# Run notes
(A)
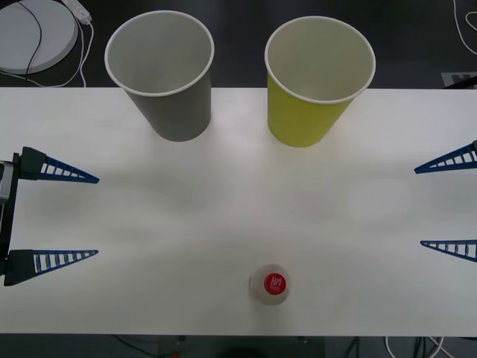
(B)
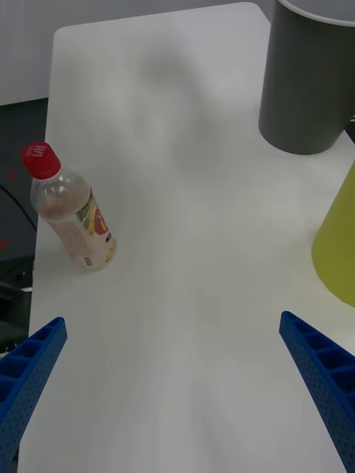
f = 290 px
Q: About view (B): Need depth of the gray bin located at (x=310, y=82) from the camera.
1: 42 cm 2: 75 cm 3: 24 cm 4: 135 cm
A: 1: 42 cm
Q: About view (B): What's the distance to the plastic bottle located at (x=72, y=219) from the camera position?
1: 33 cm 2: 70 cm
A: 1: 33 cm
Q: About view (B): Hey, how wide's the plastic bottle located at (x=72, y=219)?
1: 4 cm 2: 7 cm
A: 2: 7 cm
